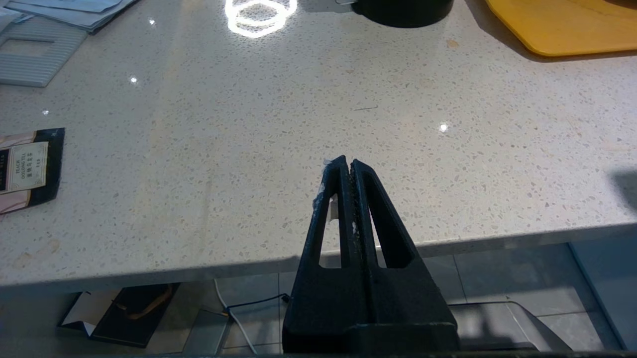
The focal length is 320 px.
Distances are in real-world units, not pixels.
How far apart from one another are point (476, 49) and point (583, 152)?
0.17 metres

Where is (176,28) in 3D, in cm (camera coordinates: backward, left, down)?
(-41.8, 18.7, -20.3)

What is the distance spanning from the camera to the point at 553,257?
3.711 feet

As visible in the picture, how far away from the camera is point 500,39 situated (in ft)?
1.30

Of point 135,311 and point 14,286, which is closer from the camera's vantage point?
point 14,286

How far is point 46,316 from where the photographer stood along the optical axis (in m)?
0.73

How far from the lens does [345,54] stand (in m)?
0.39

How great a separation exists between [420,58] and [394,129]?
0.12m

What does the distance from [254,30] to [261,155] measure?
7.95 inches

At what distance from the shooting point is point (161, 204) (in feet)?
0.94

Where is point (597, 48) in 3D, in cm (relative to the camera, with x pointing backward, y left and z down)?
(-36.6, -32.0, -15.5)

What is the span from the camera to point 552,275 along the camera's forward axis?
1.10m

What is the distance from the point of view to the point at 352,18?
16.74 inches

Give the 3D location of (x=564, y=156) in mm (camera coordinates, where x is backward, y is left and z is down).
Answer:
(-305, -234, -25)

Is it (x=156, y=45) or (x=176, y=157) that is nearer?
(x=176, y=157)

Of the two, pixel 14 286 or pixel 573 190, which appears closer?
pixel 14 286

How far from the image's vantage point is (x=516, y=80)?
0.36 metres

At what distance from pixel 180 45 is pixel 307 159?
0.783 feet

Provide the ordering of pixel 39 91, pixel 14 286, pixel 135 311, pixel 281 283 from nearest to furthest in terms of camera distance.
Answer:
pixel 14 286 → pixel 39 91 → pixel 135 311 → pixel 281 283

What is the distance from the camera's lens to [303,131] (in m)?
0.33

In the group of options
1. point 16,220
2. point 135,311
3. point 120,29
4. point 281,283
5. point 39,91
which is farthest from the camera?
point 281,283

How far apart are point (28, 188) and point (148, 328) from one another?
827 millimetres

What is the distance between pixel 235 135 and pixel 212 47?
14.8 centimetres
